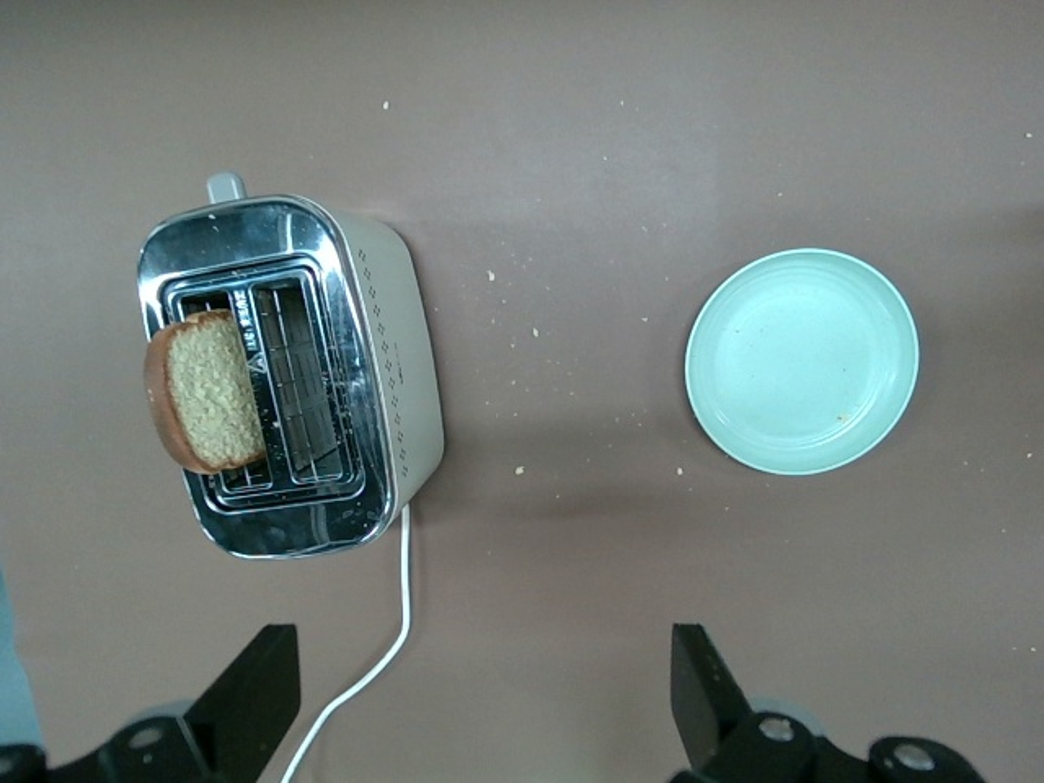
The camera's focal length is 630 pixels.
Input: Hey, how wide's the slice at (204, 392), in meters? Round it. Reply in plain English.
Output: A gripper closing on the slice at (204, 392) needs an opening of about 0.07 m.
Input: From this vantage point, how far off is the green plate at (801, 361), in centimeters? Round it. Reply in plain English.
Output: From the viewpoint of this photo, the green plate at (801, 361) is 56 cm away.
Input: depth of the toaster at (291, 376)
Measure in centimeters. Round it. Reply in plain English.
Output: Looking through the camera, the toaster at (291, 376) is about 44 cm away.
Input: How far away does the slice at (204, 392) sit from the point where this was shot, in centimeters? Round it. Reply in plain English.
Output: In camera coordinates, the slice at (204, 392) has a depth of 41 cm.
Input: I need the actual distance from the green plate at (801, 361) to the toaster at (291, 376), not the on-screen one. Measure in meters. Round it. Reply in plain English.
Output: The 3D distance between the green plate at (801, 361) and the toaster at (291, 376) comes to 0.43 m.
